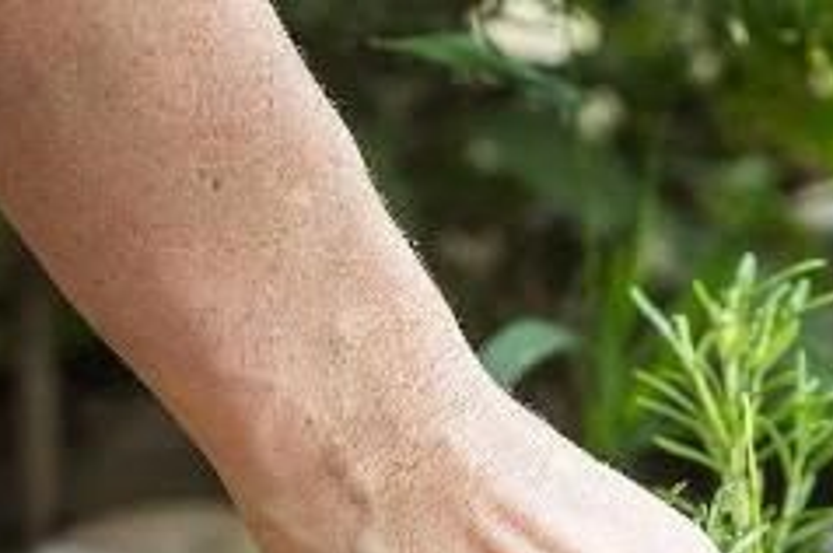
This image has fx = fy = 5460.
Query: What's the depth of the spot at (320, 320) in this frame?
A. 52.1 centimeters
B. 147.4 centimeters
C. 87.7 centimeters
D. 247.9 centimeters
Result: B
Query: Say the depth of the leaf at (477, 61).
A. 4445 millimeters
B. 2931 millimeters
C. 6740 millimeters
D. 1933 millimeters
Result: D
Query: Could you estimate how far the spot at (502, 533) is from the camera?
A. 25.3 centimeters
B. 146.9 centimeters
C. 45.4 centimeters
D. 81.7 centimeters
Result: B
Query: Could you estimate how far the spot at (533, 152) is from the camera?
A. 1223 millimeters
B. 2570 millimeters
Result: B
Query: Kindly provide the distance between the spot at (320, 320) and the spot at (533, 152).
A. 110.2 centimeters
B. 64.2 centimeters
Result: A
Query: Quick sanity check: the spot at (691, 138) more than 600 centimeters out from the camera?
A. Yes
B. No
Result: B
